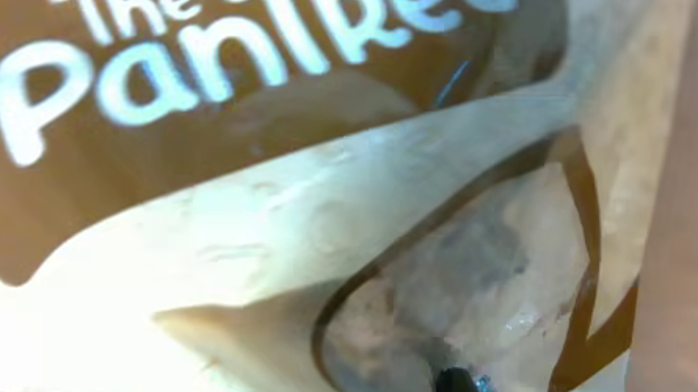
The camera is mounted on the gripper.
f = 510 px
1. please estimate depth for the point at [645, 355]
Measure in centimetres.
33.4 centimetres.
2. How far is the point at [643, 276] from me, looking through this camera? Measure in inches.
Somewhere near 13.3 inches.
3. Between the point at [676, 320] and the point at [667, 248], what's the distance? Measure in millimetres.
51 millimetres or so.
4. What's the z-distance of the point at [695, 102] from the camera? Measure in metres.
Its depth is about 0.343 metres.
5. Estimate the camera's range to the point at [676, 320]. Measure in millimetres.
The point at [676, 320] sits about 333 millimetres away.
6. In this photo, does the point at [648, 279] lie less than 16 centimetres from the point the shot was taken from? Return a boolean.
false
